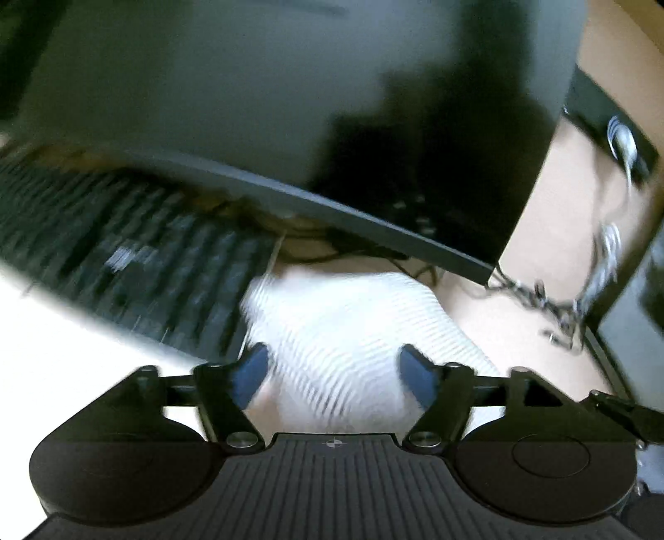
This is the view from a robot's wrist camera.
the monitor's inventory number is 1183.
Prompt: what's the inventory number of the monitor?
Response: the monitor's inventory number is 1183.

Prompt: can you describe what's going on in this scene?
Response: a gripper with two dark fingers and blue pads is reaching toward a crumpled white ribbed cloth on a light desk. behind the cloth there's a big monitor with a dark screen, and a black keyboard sits off to the left. on the right, some bundled cables hang near a plug in a black power strip or socket.

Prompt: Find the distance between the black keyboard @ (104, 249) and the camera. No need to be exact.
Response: 0.19 meters

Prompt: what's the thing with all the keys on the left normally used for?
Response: it's a keyboard, normally used for typing text and commands into a computer.

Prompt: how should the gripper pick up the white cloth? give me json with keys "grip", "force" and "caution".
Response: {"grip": "pinch a raised fold of the fabric between the two fingers", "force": "light but firm enough that it doesn't slip", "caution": "lift slowly and avoid bumping the monitor or keyboard"}

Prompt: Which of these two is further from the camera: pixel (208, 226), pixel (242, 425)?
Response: Pixel (208, 226)

